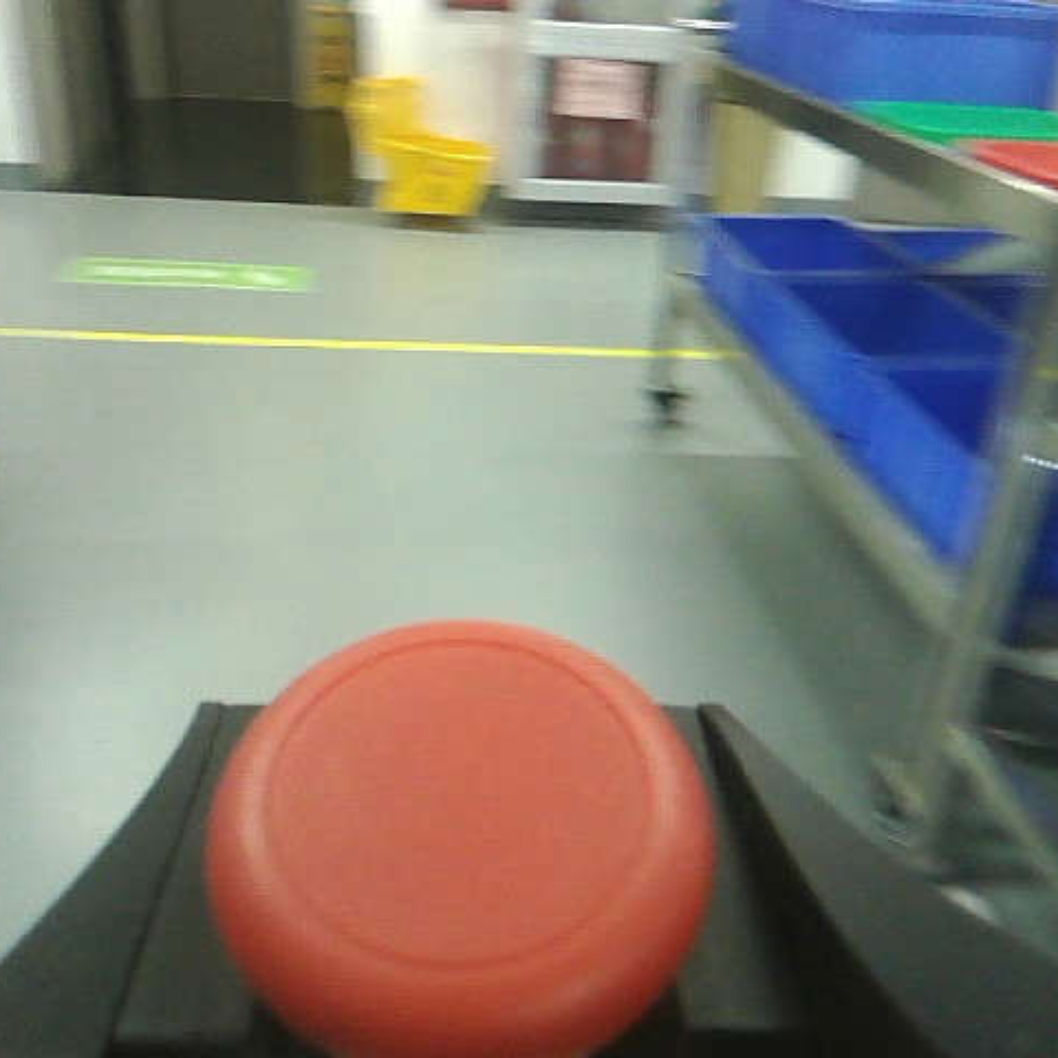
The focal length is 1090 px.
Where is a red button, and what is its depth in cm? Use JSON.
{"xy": [461, 843], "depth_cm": 7.9}
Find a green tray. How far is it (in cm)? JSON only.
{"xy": [942, 122], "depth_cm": 157.2}
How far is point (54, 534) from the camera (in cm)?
213.4
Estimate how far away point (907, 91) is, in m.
1.766
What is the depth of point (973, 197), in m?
1.294
